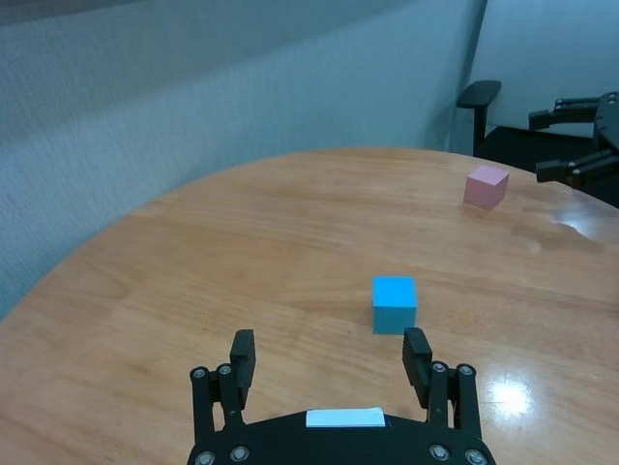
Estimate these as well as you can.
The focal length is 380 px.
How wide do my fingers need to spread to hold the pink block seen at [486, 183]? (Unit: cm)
Maybe 4.2 cm.
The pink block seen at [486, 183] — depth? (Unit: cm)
Around 37.5 cm.
